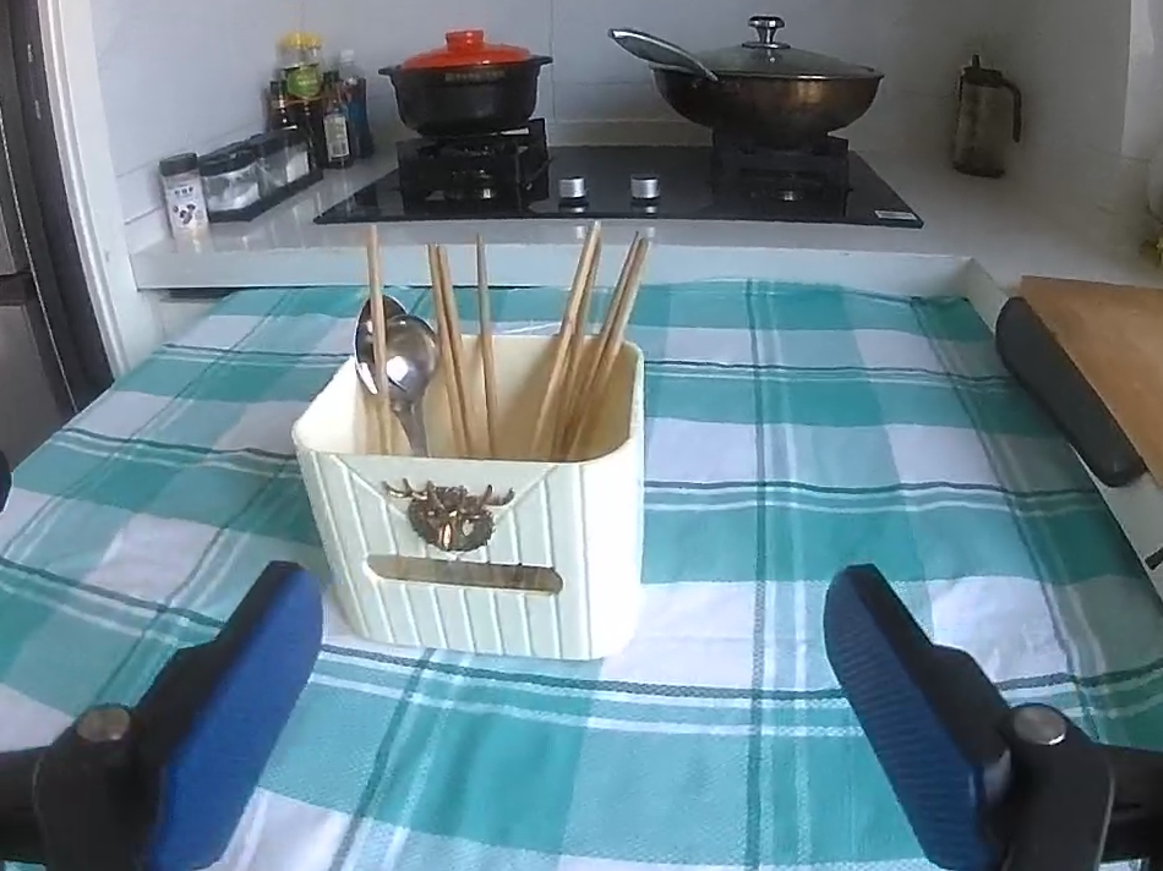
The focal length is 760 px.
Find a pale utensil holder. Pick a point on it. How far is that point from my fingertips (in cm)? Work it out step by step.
Where the fingertips would meet: at (576, 567), depth ≈ 12.9 cm
Pale utensil holder: at (551, 581), depth ≈ 34.0 cm
Ahead = object depth - fingertip depth = 34.0 - 12.9 = 21.1 cm
Right of the fingertips ≈ -1.0 cm
Down from the fingertips ≈ 6.6 cm
Distance = sqrt(ahead^2 + right^2 + down^2) = sqrt(21.1^2 + (-1.0)^2 + 6.6^2) = 22.1 cm
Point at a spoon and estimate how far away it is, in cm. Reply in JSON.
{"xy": [408, 338], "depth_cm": 41.7}
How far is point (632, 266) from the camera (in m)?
0.418
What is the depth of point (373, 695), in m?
0.342
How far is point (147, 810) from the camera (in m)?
0.062
